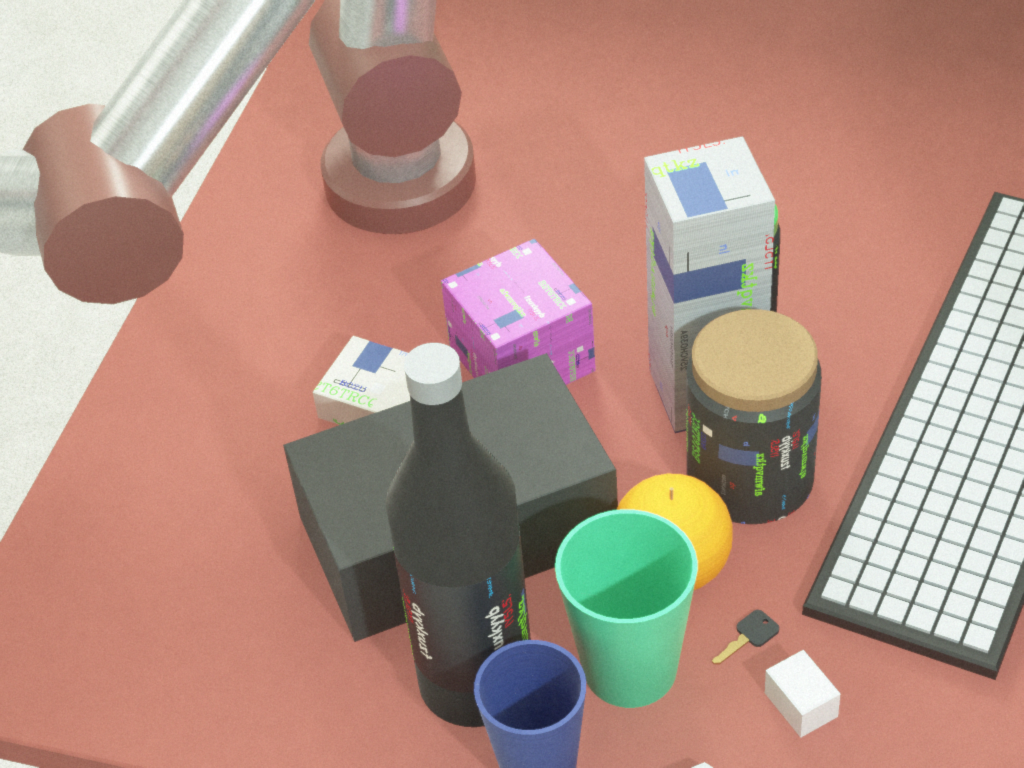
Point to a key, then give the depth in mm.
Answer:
[750, 634], 1275 mm

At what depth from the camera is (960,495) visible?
1.323 metres

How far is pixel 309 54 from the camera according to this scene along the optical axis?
1.726 m

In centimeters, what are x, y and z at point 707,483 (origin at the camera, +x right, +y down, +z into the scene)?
(13.3, 6.8, 132.1)

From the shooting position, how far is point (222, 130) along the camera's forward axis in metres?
2.627

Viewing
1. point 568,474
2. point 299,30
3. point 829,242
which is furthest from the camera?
point 299,30

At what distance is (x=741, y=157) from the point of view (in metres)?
1.283

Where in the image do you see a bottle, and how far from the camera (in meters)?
(453, 541), 1.105 meters

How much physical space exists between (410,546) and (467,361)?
346 millimetres

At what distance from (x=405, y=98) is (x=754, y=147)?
1.017ft

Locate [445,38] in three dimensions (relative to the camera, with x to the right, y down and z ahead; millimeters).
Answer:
(-59, -307, 1729)

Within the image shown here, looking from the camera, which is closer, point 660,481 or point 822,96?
point 660,481

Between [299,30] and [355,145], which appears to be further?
[299,30]

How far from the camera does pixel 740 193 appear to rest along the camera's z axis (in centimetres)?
126.0

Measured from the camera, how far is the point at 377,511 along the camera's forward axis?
126.5 cm

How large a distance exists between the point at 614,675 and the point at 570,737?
7.0 cm

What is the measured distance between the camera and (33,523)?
1383 millimetres

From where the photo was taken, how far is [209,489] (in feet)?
4.572

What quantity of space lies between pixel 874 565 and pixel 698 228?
254mm
